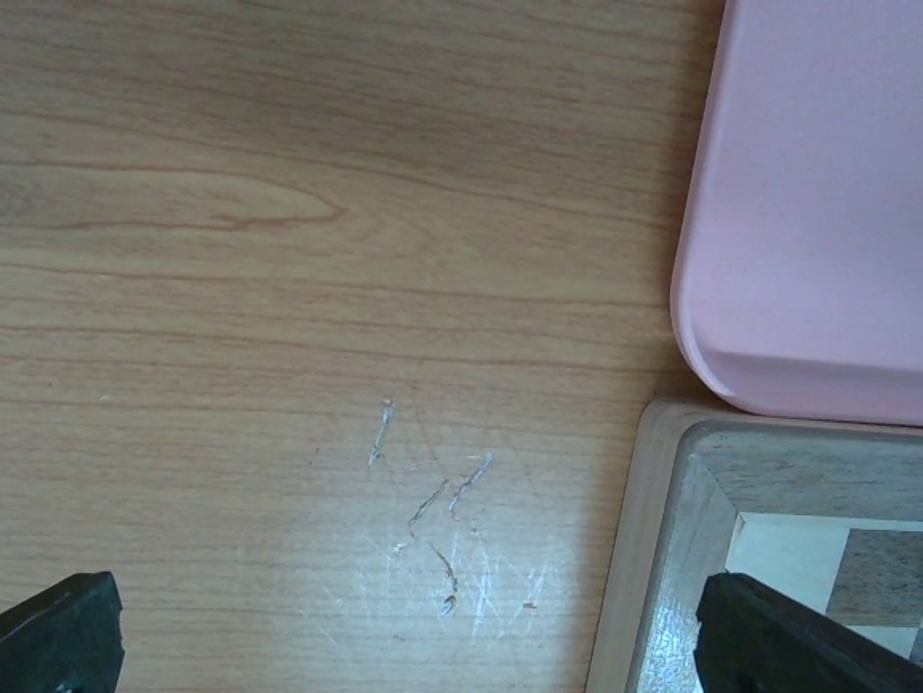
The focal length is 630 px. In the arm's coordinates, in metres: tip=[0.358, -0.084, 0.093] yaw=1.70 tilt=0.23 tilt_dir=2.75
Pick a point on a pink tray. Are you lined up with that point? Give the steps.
Pink tray: at (811, 208)
Going straight down, the gripper lands at: (376, 443)
Offset right in the image ≈ 0.117 m
Offset up in the image ≈ 0.063 m
Image right, in the arm's axes = (cos(yaw), sin(yaw)) = (cos(1.70), sin(1.70)) = (-0.129, 0.992)
Image up, in the arm's axes = (-sin(yaw), cos(yaw)) = (-0.992, -0.129)
Move = offset right × image right + offset up × image up = 0.117 × (-0.129, 0.992) + 0.063 × (-0.992, -0.129) = (-0.078, 0.108) m
Goal = tip + move = (0.358, -0.084) + (-0.078, 0.108) = (0.280, 0.024) m
Distance to move = √((-0.078)² + 0.108²) = 0.133 m
Lined up (within 0.02 m)? 0.133 ≥ 0.02, so no
